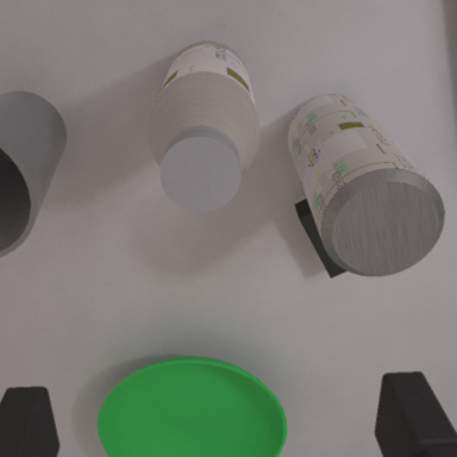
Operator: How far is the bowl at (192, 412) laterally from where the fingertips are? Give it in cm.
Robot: left 1.5 cm
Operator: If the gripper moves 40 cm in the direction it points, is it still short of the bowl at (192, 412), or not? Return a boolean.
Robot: false
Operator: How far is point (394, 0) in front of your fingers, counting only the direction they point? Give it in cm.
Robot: 24.1 cm
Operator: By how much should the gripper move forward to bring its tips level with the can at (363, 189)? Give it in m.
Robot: 0.112 m
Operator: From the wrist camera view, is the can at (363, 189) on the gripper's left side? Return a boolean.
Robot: false
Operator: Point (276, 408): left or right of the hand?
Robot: right
